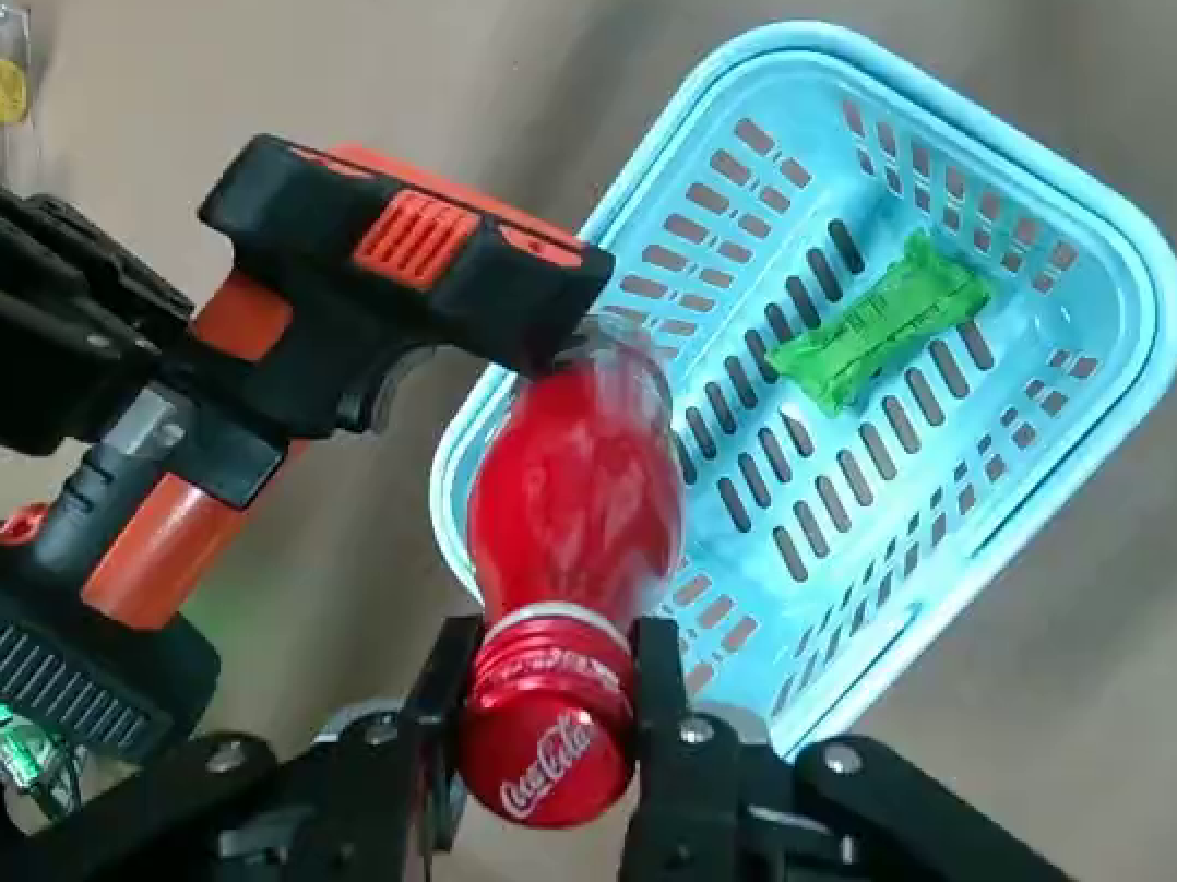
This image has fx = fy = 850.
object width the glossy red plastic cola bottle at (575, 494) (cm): 4
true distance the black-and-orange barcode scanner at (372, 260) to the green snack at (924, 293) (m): 0.35
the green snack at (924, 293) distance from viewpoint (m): 0.47
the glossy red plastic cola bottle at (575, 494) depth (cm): 17
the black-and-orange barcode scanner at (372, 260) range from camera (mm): 209
